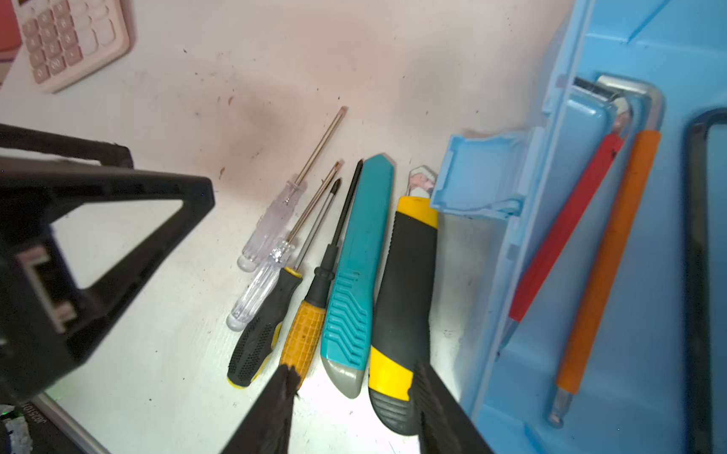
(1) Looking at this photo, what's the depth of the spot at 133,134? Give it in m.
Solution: Depth: 0.27 metres.
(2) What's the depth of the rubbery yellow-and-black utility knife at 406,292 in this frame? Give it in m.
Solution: I'd say 0.19 metres.
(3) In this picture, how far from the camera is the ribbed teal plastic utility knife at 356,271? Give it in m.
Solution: 0.20 metres from the camera.
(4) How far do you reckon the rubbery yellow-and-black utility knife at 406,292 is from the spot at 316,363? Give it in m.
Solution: Close to 0.09 metres.
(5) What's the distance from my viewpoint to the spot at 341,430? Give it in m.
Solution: The camera is 0.20 metres from the spot at 341,430.
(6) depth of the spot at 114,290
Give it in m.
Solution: Estimated at 0.10 metres.
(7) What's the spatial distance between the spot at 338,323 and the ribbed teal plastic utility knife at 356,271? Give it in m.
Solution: My estimate is 0.04 metres.
